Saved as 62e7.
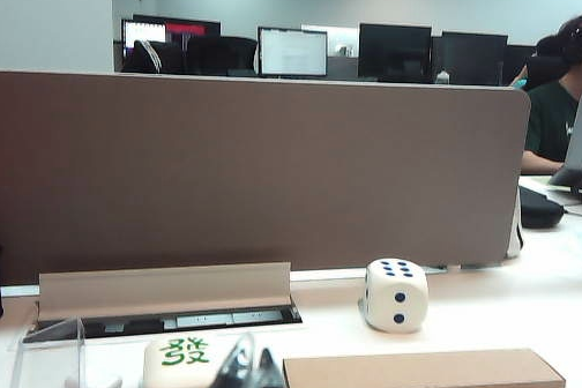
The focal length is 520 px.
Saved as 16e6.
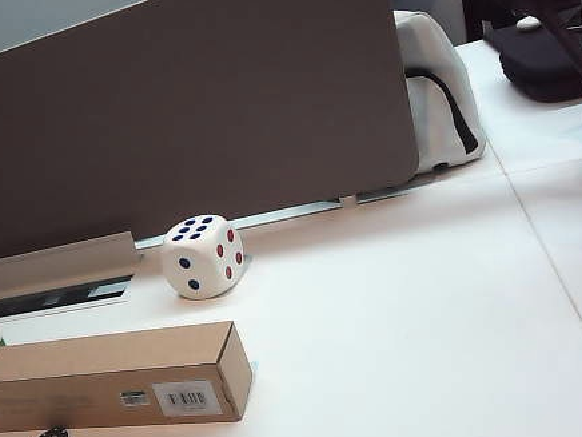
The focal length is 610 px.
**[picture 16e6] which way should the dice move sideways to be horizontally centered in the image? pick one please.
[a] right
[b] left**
[a]

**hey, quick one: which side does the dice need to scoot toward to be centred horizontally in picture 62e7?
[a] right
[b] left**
[b]

